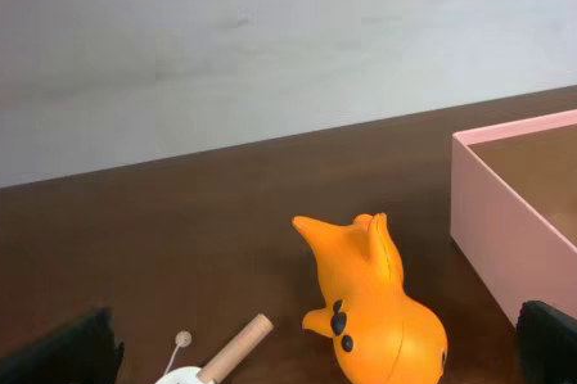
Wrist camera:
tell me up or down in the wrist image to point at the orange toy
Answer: Down.
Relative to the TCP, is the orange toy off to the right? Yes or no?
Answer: Yes.
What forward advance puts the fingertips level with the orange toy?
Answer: Approximately 3.7 inches.
